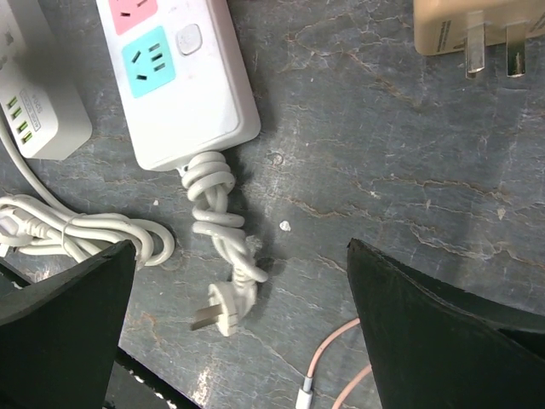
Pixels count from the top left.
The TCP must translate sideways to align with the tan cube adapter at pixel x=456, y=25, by 85 millimeters to the right.
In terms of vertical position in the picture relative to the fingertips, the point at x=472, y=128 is further up.
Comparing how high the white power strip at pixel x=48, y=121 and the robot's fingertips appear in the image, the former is higher.
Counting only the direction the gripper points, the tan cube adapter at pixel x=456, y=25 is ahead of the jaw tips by 65 millimeters.
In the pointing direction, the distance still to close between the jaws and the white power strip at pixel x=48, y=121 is 132 millimeters.
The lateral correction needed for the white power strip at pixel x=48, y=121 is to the left.
